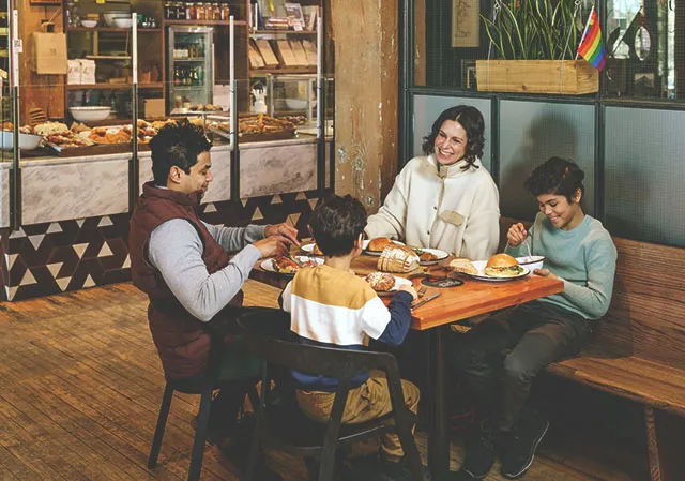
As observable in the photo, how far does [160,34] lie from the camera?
8.02 meters

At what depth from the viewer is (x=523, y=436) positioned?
371 cm

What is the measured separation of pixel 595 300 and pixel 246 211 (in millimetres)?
3970

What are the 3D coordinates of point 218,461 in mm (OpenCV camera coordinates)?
(-473, 844, 3818)

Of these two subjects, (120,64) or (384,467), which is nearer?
(384,467)

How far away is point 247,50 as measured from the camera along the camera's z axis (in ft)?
27.7

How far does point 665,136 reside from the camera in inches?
155

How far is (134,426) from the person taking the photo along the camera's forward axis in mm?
4176

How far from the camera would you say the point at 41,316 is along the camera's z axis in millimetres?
5906

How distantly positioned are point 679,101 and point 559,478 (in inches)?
59.5

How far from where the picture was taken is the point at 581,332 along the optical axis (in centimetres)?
374

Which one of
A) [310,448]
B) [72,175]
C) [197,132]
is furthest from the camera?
[72,175]

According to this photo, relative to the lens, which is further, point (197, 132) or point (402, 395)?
point (197, 132)

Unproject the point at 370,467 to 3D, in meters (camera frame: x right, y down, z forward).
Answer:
(0.10, 0.77, 3.38)

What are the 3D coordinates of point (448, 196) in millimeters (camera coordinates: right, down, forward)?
(460, -189, 4305)

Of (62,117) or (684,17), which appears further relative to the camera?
(62,117)

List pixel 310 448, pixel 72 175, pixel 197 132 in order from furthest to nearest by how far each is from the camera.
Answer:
pixel 72 175
pixel 197 132
pixel 310 448

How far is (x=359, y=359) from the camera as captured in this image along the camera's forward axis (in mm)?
2752

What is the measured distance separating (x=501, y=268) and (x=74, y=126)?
156 inches

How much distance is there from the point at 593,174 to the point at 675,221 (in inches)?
16.8

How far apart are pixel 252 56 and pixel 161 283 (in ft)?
18.1

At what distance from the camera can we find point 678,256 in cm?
380

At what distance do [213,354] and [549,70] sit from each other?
192 cm
